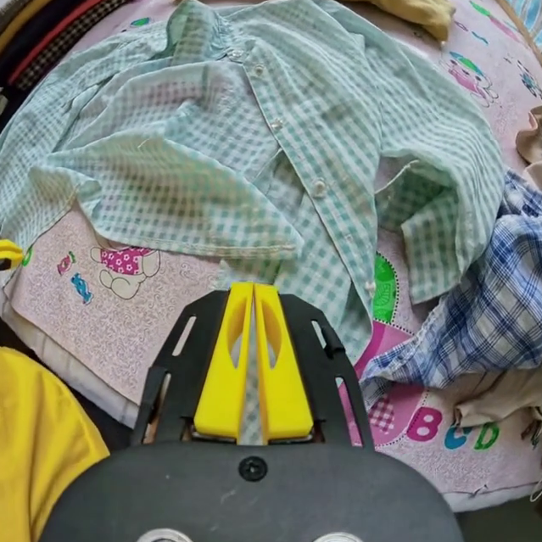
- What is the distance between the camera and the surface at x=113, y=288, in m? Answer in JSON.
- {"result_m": 0.248}
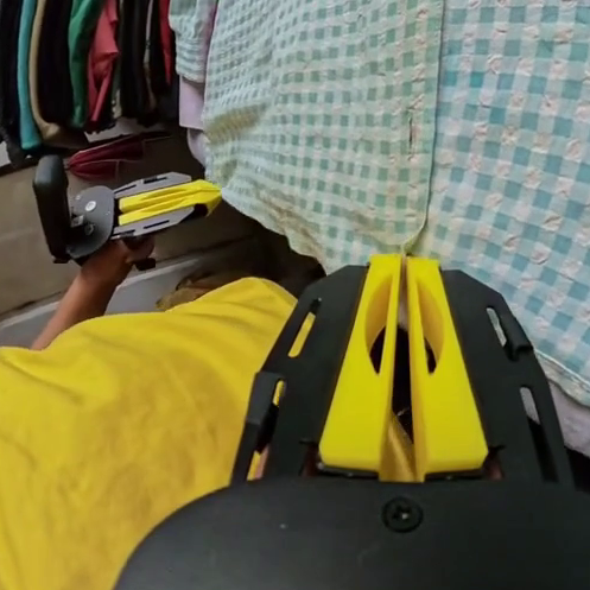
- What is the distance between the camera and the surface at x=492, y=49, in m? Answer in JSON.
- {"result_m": 0.091}
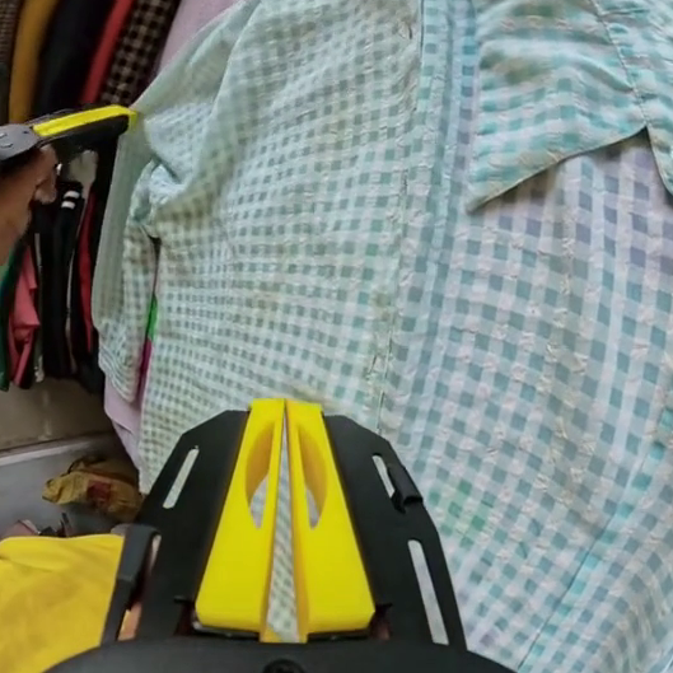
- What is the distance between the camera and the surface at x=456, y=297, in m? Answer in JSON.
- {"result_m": 0.181}
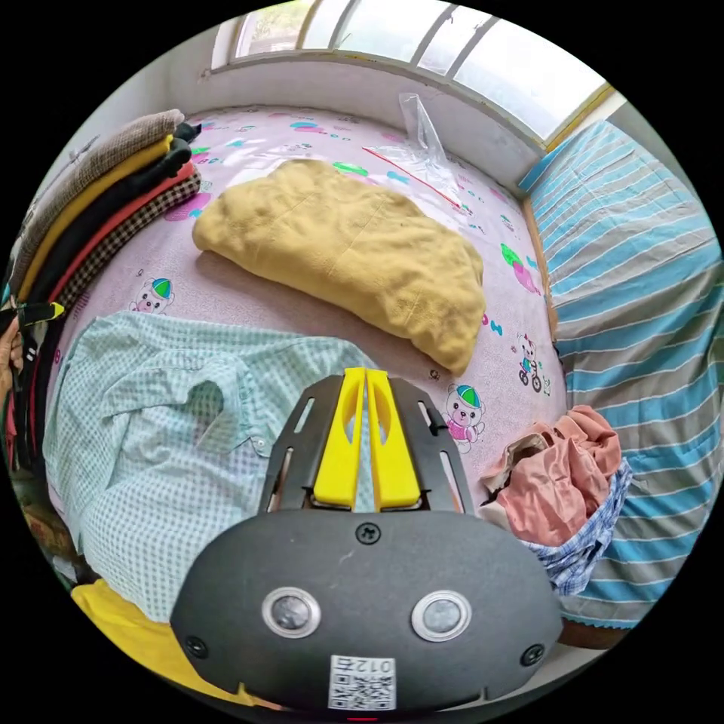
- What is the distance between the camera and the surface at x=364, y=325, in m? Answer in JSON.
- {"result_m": 0.404}
